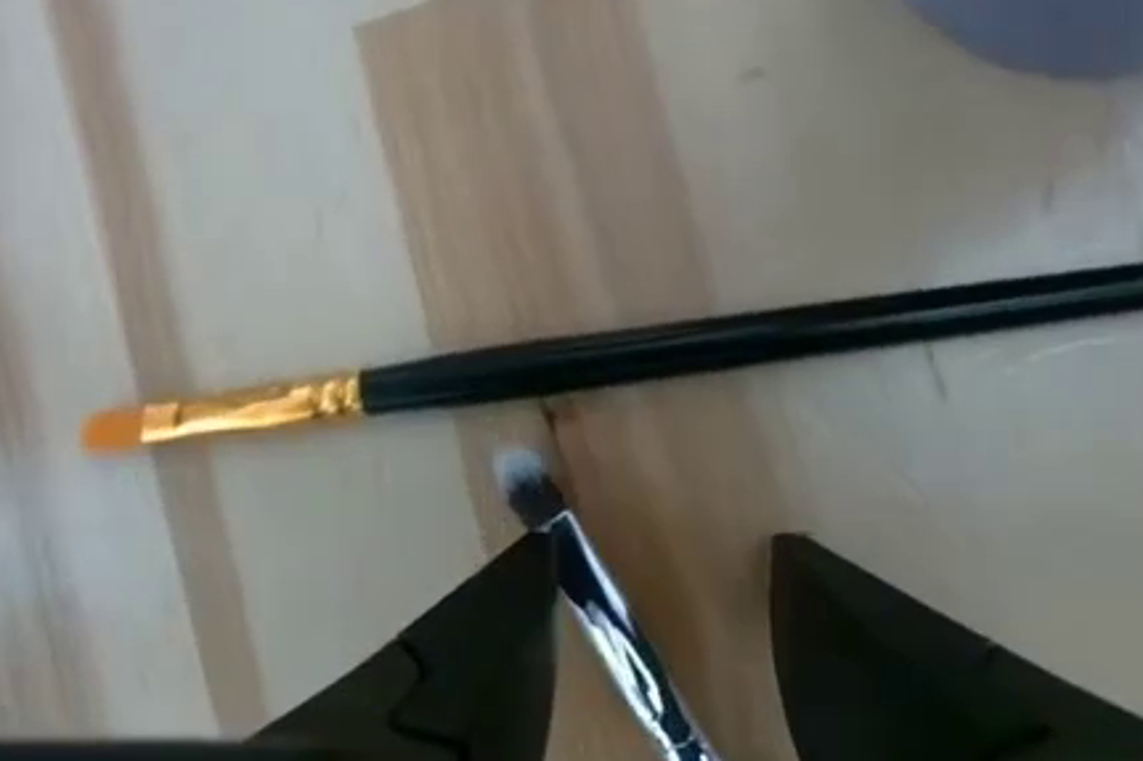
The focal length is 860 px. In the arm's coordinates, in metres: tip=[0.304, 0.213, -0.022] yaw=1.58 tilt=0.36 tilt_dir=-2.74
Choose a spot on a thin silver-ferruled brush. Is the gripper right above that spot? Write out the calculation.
Thin silver-ferruled brush: at (611, 637)
Where the gripper would land: (666, 568)
Gap right in the image ≈ -0.006 m
Gap up in the image ≈ -0.006 m
Image right, in the arm's axes = (cos(yaw), sin(yaw)) = (cos(1.58), sin(1.58)) = (-0.009, 1.000)
Image up, in the arm's axes = (-sin(yaw), cos(yaw)) = (-1.000, -0.009)
Move = gap right * image right + gap up * image up = -0.006 * (-0.009, 1.000) + (-0.006) * (-1.000, -0.009) = (0.006, -0.006) m
New position = tip + move = (0.304, 0.213) + (0.006, -0.006) = (0.310, 0.207) m
Length of the move = sqrt(0.006^2 + (-0.006)^2) = 0.008 m
Lined up (within 0.02 m)? 0.008 < 0.02, so yes
